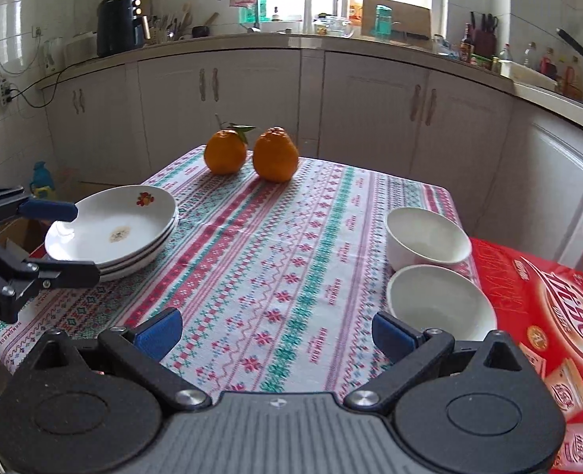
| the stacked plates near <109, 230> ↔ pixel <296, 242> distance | 251 millimetres |
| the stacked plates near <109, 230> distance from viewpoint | 340 millimetres |
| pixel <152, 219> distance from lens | 362 millimetres |
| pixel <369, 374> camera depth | 227 millimetres |
